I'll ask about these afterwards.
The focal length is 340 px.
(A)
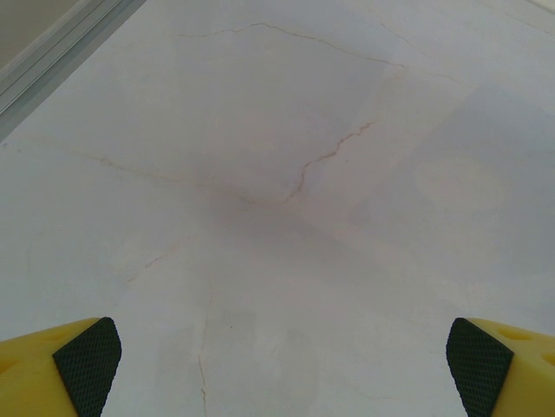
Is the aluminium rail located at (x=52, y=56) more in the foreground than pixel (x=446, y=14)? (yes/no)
yes

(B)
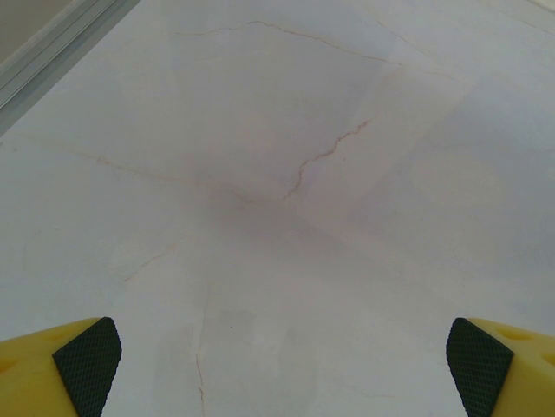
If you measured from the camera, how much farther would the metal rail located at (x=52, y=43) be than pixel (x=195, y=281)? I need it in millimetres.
about 59 mm

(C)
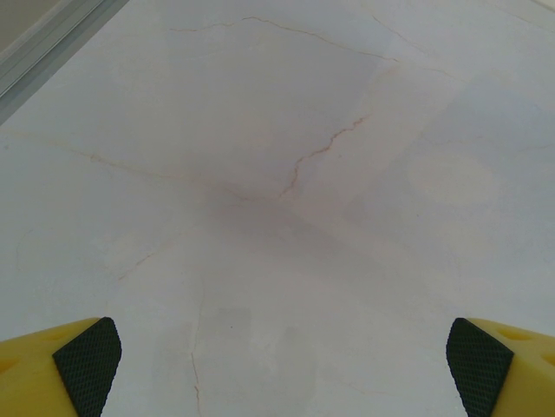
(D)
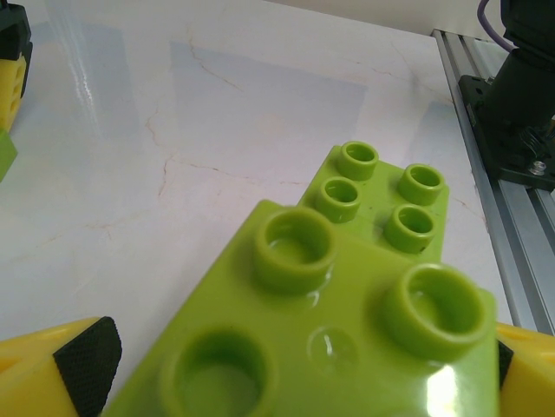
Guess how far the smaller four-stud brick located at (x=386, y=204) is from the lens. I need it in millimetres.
about 80 mm

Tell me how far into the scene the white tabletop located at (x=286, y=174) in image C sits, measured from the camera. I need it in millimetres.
about 233 mm

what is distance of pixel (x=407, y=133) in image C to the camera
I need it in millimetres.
about 258 mm

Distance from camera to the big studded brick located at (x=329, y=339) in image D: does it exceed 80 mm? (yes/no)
no

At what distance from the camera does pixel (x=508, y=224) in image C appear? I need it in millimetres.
about 244 mm

